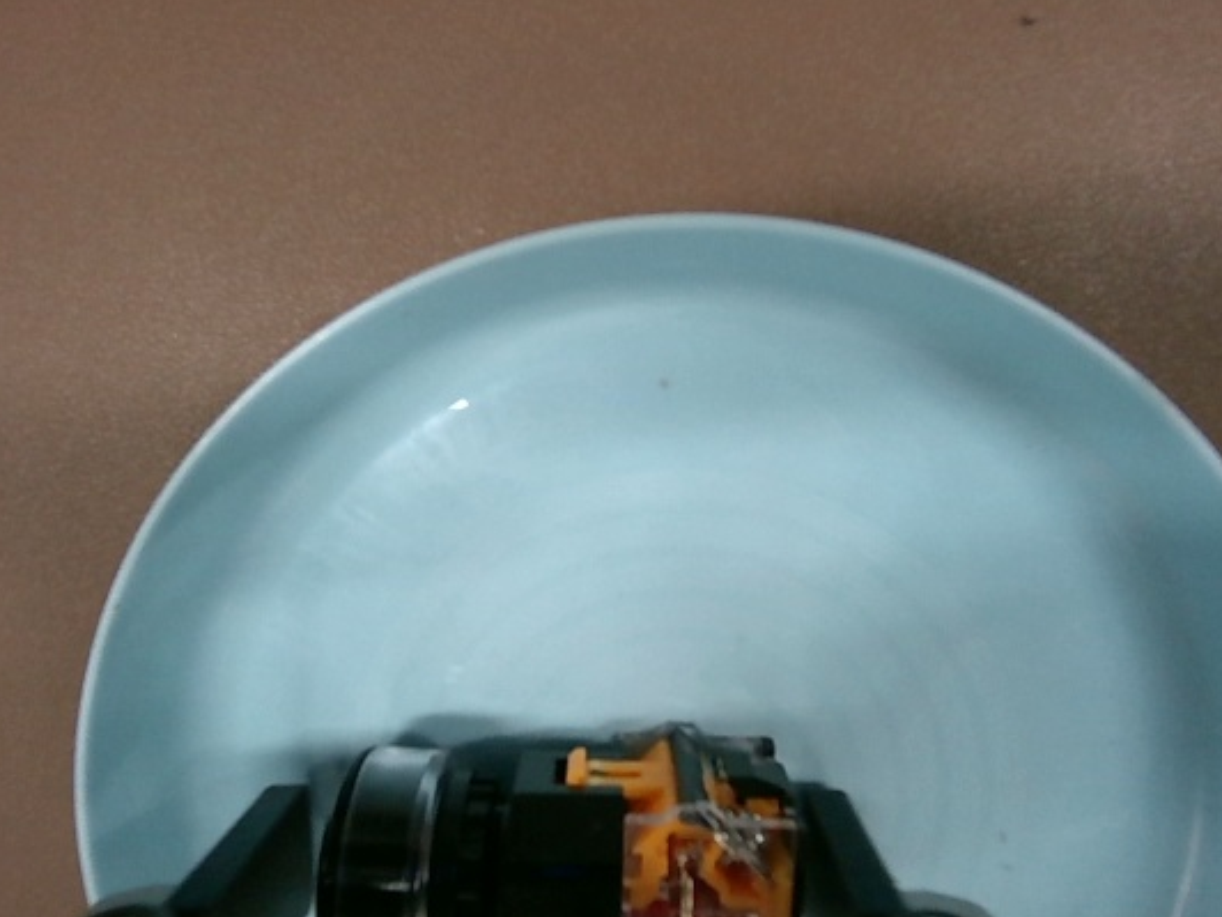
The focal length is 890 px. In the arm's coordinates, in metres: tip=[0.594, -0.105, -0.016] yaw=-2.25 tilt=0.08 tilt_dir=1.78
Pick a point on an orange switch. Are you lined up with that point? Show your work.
Orange switch: pixel (648, 911)
Spot straight below the gripper: (555, 842)
Error right in the image ≈ 0.018 m
Error up in the image ≈ 0.012 m (measured parallel to the ground, though from here the point appears below the landing spot)
Image right, in the arm's axes = (cos(yaw), sin(yaw)) = (cos(-2.25), sin(-2.25)) = (-0.628, -0.778)
Image up, in the arm's axes = (-sin(yaw), cos(yaw)) = (0.778, -0.628)
Move = error right × image right + error up × image up = 0.018 × (-0.628, -0.778) + 0.012 × (0.778, -0.628) = (-0.002, -0.022) m
Goal = tip + move = (0.594, -0.105) + (-0.002, -0.022) = (0.592, -0.127) m
Distance to move = √((-0.002)² + (-0.022)²) = 0.022 m
Lined up (within 0.02 m)? 0.022 ≥ 0.02, so no
